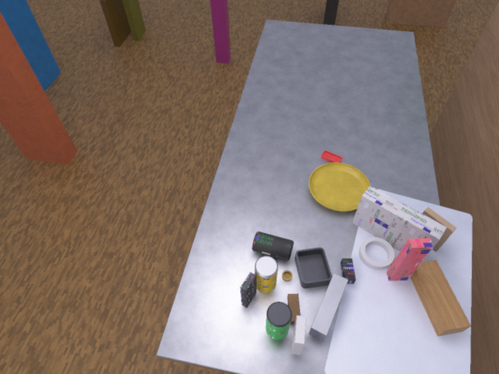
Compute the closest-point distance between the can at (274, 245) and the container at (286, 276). 3 cm.
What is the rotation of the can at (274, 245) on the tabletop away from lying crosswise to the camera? 18°.
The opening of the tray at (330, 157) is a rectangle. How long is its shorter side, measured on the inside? 3 cm.
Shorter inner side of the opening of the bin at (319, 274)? 8 cm.
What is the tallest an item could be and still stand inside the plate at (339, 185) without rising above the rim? 2 cm.
